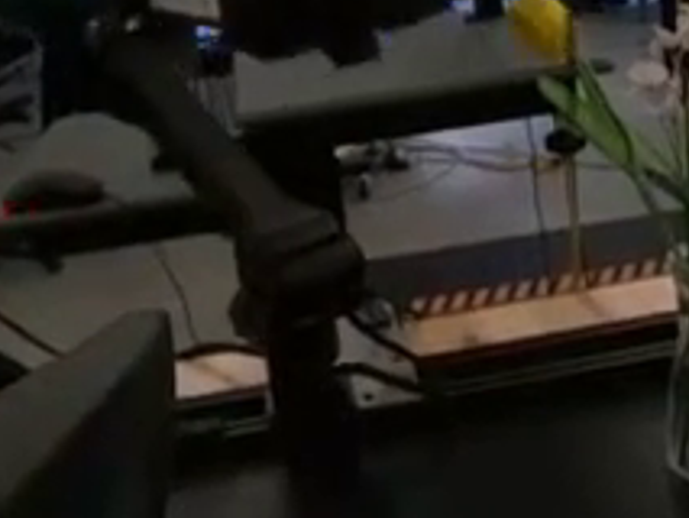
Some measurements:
(1) Tell me: the surface at [389, 367] or the surface at [208, 4], which is nearer the camera? Tell me briefly.
Solution: The surface at [208, 4] is closer.
(2) Camera distance of the surface at [405, 72]? Tell me briefly.
Solution: Estimated at 129.4 centimetres.
(3) Depth to the surface at [373, 373], please. Tell me briefly.
Solution: It's about 81.8 centimetres away.
(4) depth of the surface at [622, 399]
Tell me briefly.
Solution: About 77.5 centimetres from the camera.
(5) What depth would a depth sensor at the camera report for the surface at [635, 445]? Tell me briefly.
Solution: The surface at [635, 445] sits about 71.8 centimetres away.
(6) How much distance separates the camera from the surface at [189, 409]? Tell me briefly.
Solution: Estimated at 82.5 centimetres.
(7) What is the distance between the surface at [208, 4] and the surface at [635, 445], measured point to point? Tell me briefly.
Solution: Roughly 42.3 centimetres.
